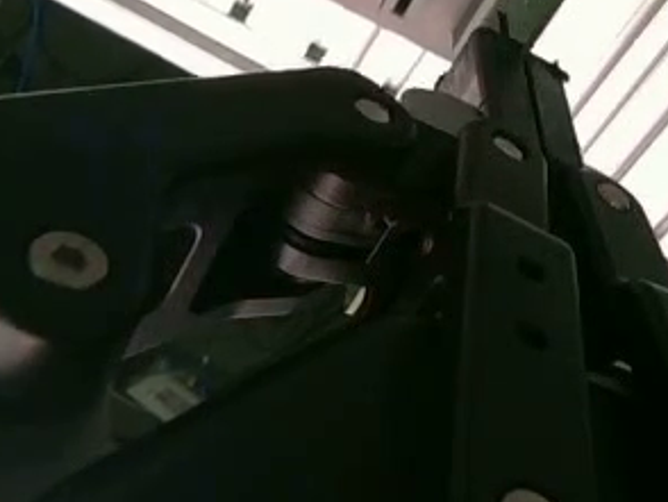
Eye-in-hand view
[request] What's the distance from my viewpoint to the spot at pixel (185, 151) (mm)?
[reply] 96
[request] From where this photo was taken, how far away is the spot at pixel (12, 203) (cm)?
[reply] 8.1
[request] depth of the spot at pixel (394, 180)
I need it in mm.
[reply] 116
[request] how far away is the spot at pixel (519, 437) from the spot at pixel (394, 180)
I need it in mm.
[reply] 48
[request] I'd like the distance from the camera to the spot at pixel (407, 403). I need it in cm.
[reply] 8.2
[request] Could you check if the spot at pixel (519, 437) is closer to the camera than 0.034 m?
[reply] no
